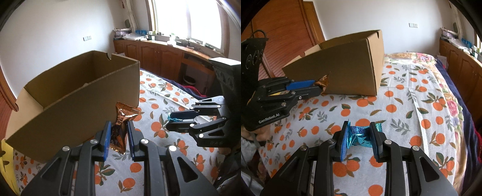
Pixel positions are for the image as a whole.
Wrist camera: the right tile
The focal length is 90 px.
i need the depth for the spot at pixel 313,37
89.7 centimeters.
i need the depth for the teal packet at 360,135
9.6 centimeters.
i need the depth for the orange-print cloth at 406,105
16.5 centimeters.
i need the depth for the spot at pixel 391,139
12.8 centimeters.
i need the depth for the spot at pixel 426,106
15.0 centimeters.
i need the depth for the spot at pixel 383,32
140.0 centimeters.
